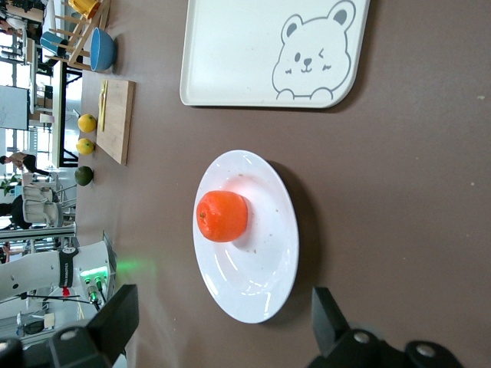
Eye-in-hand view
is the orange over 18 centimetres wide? Nope.
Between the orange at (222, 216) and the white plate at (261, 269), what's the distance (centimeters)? 8.9
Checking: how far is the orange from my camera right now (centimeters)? 39.5
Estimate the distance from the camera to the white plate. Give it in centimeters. 39.9
